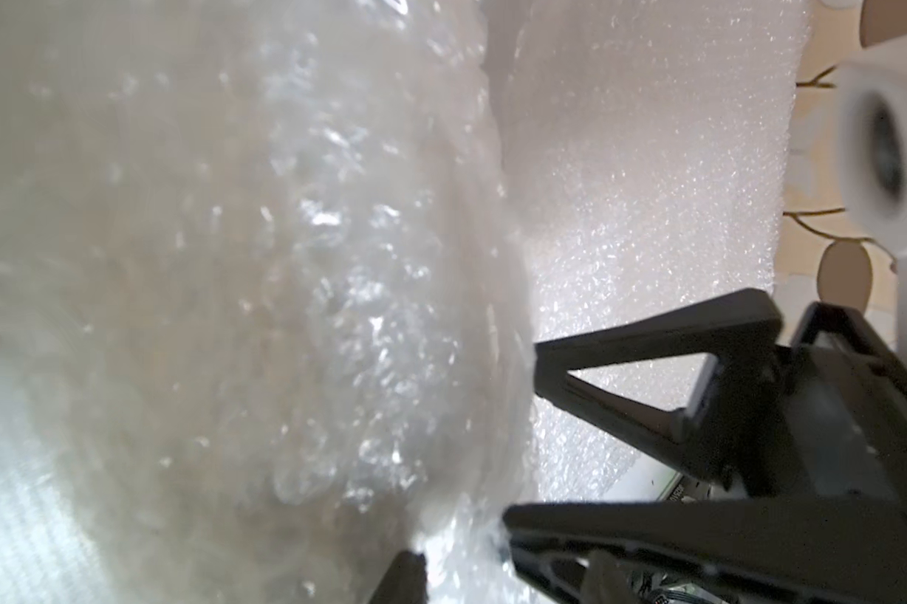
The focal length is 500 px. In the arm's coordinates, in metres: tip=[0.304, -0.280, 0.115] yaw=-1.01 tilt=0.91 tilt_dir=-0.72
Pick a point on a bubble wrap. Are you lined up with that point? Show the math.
Bubble wrap: at (648, 97)
Going straight down, the gripper lands at: (268, 421)
Offset right in the image ≈ 0.232 m
Offset up in the image ≈ 0.108 m
Image right, in the arm's axes = (cos(yaw), sin(yaw)) = (cos(-1.01), sin(-1.01)) = (0.532, -0.847)
Image up, in the arm's axes = (-sin(yaw), cos(yaw)) = (0.847, 0.532)
Move = offset right * image right + offset up * image up = 0.232 * (0.532, -0.847) + 0.108 * (0.847, 0.532) = (0.215, -0.139) m
New position = tip + move = (0.304, -0.280) + (0.215, -0.139) = (0.519, -0.419) m
Length of the move = sqrt(0.215^2 + (-0.139)^2) = 0.256 m
Lined up (within 0.02 m)? 0.256 >= 0.02, so no
